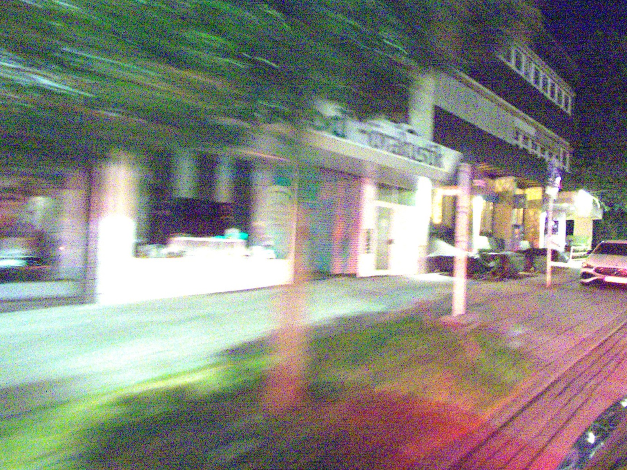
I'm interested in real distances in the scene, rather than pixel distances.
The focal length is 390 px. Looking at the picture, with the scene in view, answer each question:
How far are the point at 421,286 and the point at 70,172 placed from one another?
26.3 feet

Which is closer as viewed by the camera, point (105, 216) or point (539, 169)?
point (105, 216)

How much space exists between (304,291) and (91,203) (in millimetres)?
4289

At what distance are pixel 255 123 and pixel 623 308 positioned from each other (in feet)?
29.9

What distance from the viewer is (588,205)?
22.0 metres

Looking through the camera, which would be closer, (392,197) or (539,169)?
(392,197)

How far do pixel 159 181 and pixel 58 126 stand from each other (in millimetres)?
6638

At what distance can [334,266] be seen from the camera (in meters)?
11.9

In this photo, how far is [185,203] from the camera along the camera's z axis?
25.9 feet

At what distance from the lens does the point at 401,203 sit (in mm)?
12417

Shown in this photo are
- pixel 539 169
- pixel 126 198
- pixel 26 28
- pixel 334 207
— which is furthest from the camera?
pixel 539 169

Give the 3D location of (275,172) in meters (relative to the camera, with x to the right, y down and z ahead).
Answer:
(-1.13, -1.75, 11.32)

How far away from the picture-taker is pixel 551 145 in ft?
70.6

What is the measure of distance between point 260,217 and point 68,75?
8.03 meters

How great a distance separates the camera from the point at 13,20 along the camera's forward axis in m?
1.20

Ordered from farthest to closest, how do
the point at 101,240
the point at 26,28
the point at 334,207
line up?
the point at 334,207 > the point at 101,240 > the point at 26,28

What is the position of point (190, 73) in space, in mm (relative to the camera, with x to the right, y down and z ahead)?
(-460, -581, 1422)

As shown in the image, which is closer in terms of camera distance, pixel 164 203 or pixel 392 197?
pixel 164 203

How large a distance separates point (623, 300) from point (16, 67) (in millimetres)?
11904

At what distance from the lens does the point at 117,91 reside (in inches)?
55.2

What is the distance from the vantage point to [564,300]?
29.6 feet

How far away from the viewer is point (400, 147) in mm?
9445

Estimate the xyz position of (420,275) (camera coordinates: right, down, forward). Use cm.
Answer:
(338, 122, 1263)
